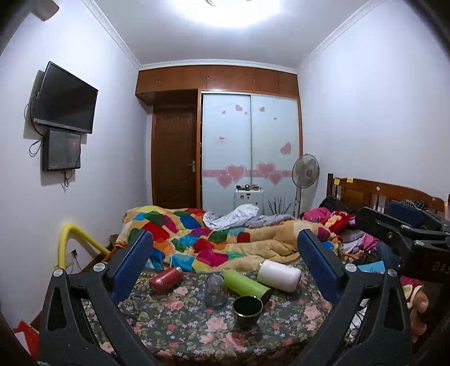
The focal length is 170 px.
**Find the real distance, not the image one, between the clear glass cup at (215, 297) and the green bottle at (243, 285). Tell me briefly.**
Close to 3.5 inches.

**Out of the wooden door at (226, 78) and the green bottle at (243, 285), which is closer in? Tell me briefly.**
I'd say the green bottle.

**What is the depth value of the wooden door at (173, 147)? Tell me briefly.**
The depth is 113.8 inches.

